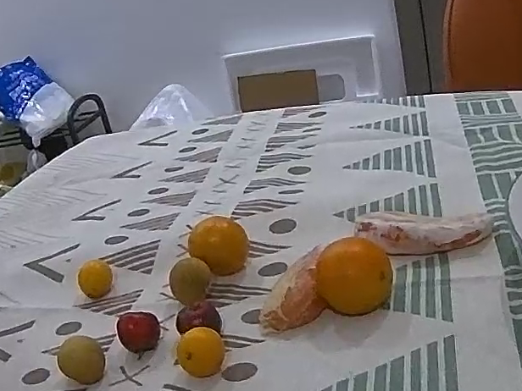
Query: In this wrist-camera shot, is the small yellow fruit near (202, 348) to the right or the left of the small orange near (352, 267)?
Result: left
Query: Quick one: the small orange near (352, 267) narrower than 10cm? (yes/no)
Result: Yes
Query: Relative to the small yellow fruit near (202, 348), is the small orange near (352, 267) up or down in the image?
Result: up
